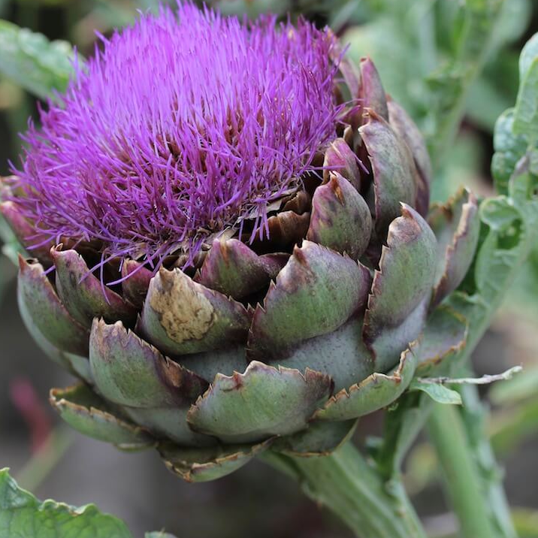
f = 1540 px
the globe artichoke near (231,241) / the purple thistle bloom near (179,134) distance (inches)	1.4
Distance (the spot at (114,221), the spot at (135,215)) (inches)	0.2
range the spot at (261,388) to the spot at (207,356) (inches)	0.8
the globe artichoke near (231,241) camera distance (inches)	13.5
